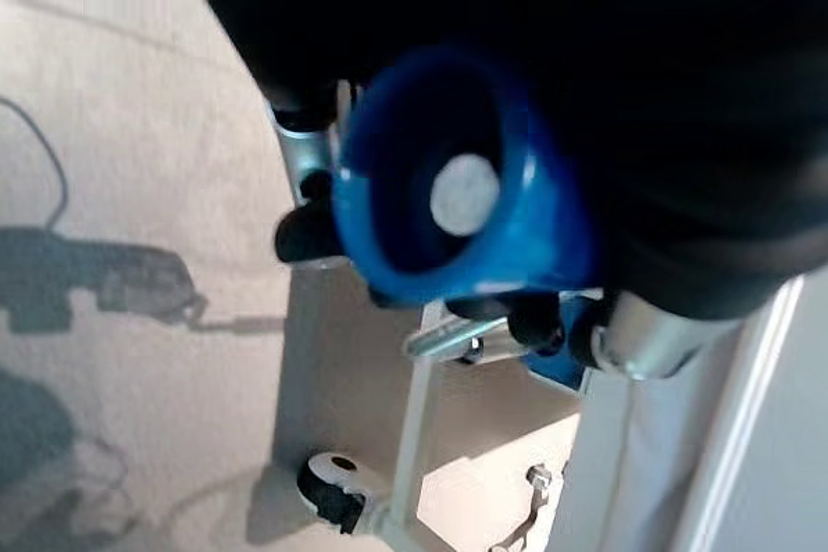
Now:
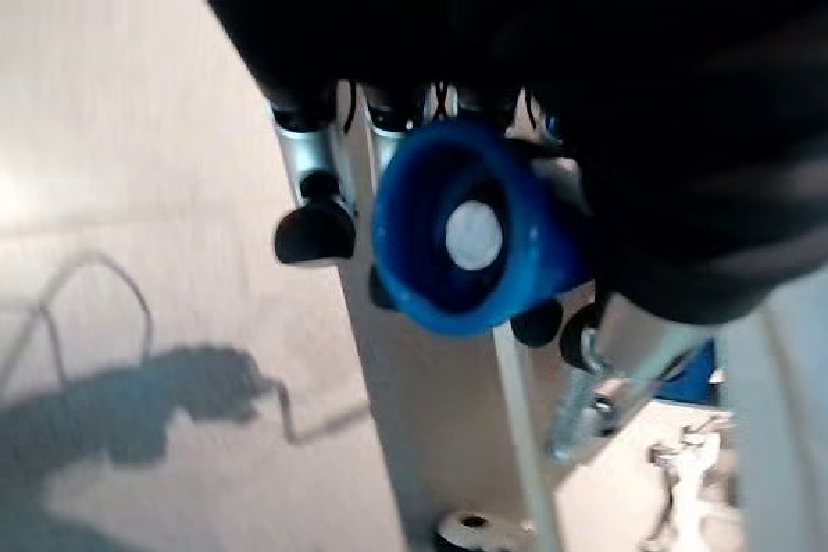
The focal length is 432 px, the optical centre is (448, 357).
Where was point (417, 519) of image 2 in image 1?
[292, 443]
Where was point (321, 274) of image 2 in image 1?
[283, 172]
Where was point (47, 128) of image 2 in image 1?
out of view
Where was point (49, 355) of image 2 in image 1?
out of view
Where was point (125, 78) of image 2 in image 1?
out of view
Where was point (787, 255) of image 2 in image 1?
on the gripper
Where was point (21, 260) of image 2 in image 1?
out of view
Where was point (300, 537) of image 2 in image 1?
[165, 414]
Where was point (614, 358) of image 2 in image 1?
on the gripper
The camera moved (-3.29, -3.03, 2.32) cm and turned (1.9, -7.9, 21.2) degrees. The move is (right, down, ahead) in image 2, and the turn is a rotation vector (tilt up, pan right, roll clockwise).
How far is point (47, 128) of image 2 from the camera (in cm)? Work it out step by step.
Match in image 1: out of view, so can't triangulate
Estimated depth ~ 35.9 cm
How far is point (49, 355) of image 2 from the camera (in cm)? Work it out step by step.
Match in image 1: out of view, so can't triangulate
Estimated depth ~ 36.4 cm
